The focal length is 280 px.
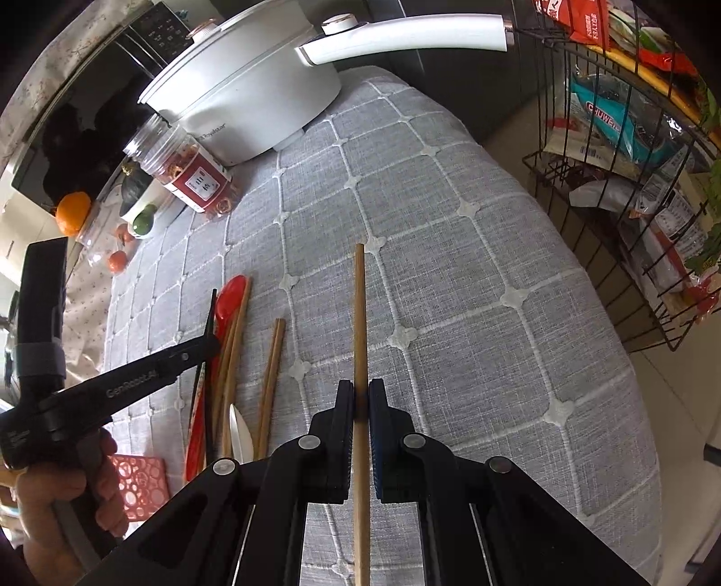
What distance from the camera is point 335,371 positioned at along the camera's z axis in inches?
6.69

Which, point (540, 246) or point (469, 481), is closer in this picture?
point (469, 481)

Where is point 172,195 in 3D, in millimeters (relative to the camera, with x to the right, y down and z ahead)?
(-259, -166, 286)

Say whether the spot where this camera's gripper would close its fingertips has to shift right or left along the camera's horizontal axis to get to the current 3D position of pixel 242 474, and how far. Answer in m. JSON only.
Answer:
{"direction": "left", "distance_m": 0.034}

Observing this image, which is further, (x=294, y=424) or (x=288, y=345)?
(x=288, y=345)

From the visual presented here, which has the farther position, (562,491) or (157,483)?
(157,483)

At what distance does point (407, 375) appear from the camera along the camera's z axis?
0.15 m

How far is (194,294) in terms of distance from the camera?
249 millimetres

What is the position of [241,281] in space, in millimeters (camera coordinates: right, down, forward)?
(-104, -30, 221)

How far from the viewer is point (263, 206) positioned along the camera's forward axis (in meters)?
0.25

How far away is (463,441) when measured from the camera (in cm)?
12.9

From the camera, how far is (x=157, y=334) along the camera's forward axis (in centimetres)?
25.6

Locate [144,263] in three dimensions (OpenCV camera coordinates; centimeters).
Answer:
(-33.8, -8.3, 32.6)

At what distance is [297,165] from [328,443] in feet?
0.88

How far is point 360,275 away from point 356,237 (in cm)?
6.1

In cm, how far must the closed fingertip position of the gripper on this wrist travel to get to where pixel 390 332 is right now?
4.8

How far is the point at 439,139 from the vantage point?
19.8 centimetres

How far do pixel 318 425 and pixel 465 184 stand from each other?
0.603 feet

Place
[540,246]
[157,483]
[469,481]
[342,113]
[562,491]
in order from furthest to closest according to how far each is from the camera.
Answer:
[342,113] > [157,483] > [540,246] > [562,491] > [469,481]

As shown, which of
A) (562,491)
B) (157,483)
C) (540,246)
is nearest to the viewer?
(562,491)

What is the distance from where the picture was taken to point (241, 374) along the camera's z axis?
19.6cm

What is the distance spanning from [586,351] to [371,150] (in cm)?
23.2

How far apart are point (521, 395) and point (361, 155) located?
0.23m

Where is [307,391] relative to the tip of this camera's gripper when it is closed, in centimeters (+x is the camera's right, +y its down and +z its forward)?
(-3.7, 1.1, 4.3)

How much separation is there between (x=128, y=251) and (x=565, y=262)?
2.019 ft

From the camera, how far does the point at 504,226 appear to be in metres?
0.16

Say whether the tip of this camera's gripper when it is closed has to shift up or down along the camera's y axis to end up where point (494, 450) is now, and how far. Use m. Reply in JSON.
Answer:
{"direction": "down", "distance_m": 0.033}
